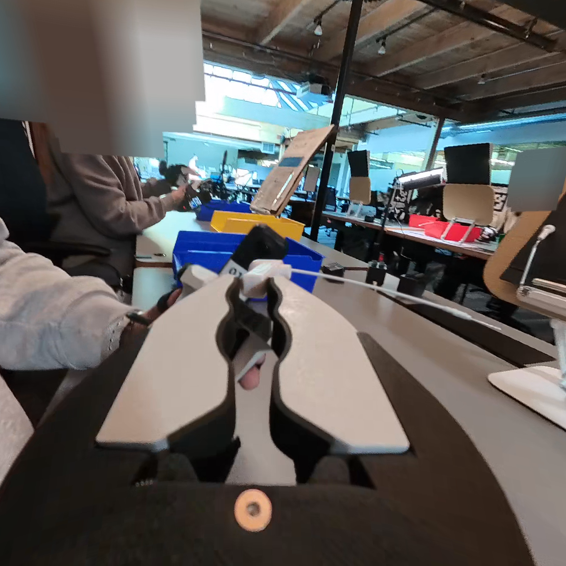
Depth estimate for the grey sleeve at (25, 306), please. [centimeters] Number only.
31.1
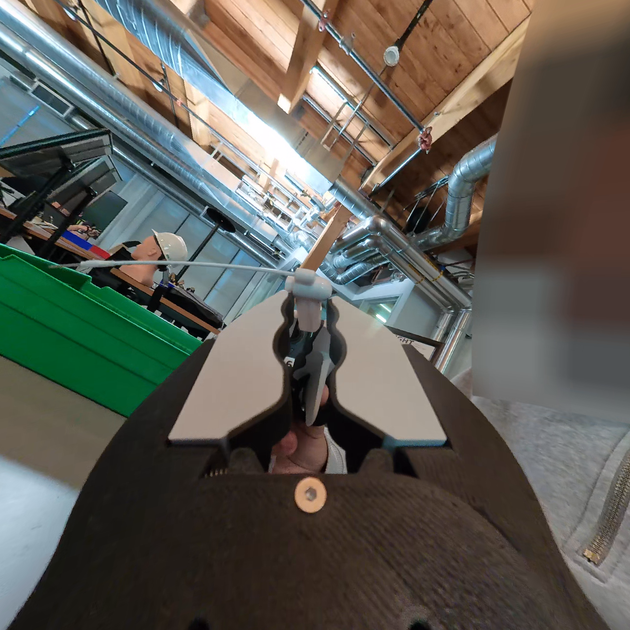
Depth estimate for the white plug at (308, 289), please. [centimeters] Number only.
13.0
